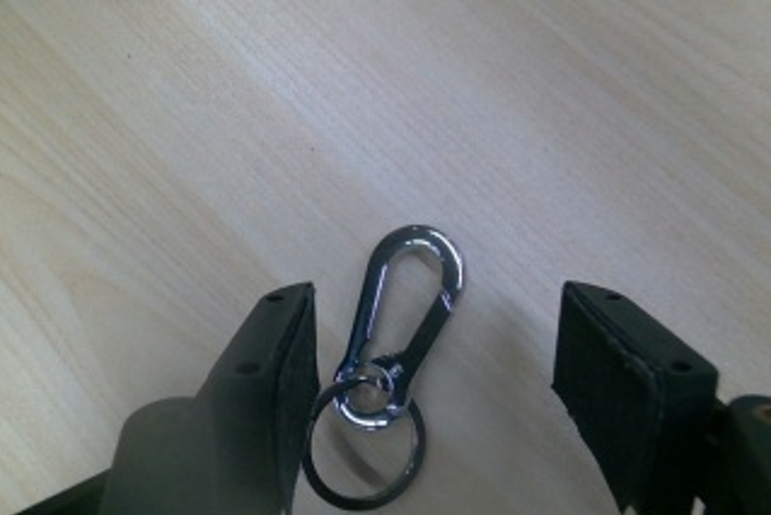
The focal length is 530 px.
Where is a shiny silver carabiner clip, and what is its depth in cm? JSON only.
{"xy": [385, 371], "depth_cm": 12.6}
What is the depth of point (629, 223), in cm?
12.8
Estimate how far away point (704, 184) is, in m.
0.128
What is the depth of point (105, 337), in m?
0.131
